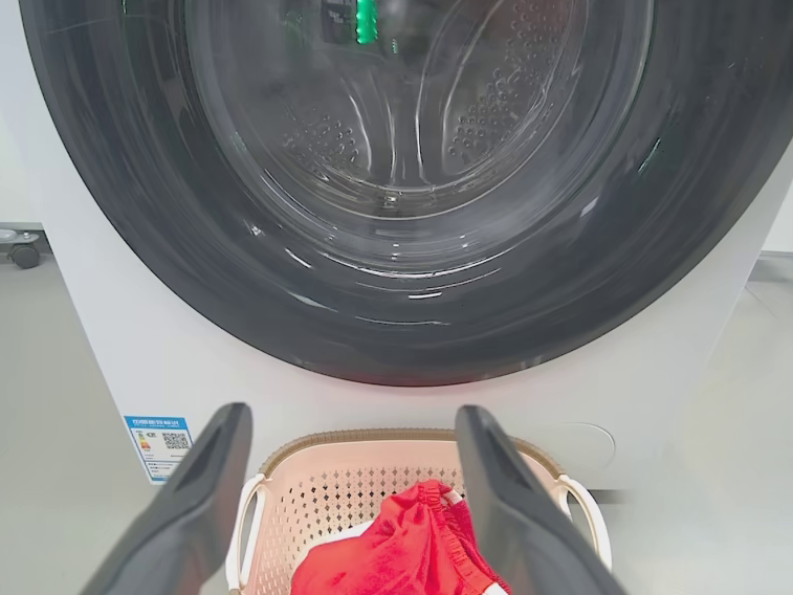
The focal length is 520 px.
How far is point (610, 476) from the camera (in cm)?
56.4
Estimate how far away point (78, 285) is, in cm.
44.4
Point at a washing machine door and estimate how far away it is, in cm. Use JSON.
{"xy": [426, 334], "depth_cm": 41.0}
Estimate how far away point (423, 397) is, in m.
0.499
